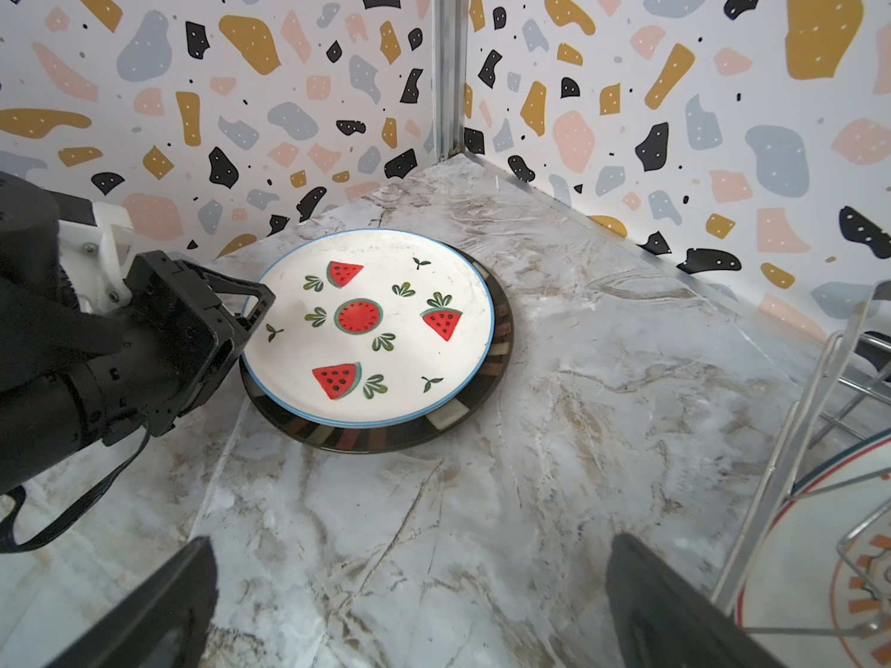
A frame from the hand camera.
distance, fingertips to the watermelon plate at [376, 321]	9.9 in
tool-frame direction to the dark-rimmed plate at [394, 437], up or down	down
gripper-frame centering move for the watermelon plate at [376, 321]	1.1 in left and 2.3 in down
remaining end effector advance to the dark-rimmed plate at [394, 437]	5.6 in
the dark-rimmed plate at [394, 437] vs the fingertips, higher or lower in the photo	higher
